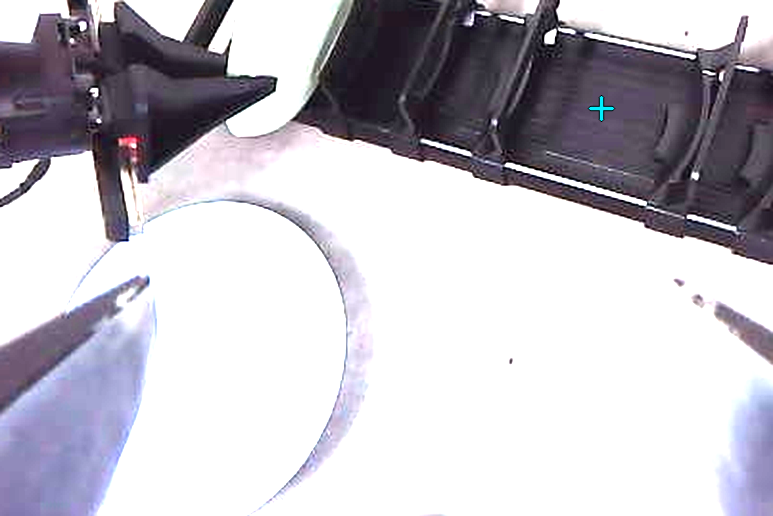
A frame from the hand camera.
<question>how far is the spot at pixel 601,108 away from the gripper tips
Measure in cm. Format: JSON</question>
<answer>{"result_cm": 43.5}</answer>
